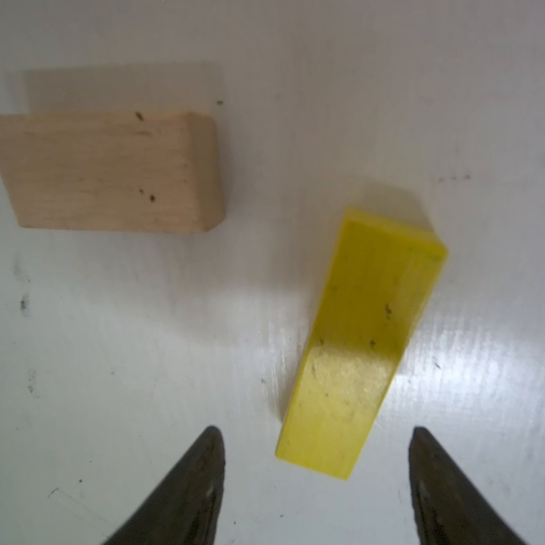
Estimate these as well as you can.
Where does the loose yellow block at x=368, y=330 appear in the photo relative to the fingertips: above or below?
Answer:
Above.
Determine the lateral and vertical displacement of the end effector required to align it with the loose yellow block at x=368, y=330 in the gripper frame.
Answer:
0.6 inches to the right, then 1.4 inches up.
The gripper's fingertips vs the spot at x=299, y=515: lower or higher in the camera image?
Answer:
Higher.
